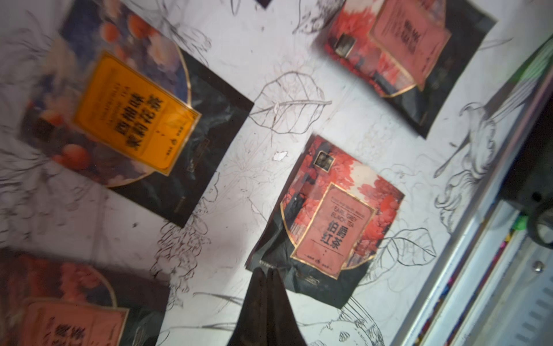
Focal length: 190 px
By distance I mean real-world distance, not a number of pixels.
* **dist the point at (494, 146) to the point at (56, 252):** 10.9 in.
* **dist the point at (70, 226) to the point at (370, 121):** 6.8 in.
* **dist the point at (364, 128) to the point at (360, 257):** 3.1 in.
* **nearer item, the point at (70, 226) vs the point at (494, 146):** The point at (70, 226).
